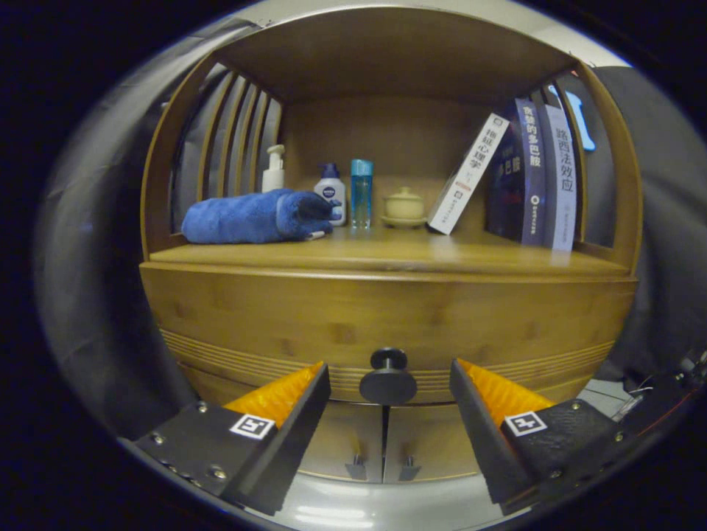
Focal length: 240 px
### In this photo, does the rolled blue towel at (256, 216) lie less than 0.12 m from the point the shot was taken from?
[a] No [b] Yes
[a] No

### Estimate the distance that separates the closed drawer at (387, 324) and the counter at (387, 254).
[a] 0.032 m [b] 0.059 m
[b] 0.059 m

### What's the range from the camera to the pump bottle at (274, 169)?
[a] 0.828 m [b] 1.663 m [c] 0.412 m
[c] 0.412 m

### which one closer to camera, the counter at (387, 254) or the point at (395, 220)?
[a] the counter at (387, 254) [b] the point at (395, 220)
[a] the counter at (387, 254)

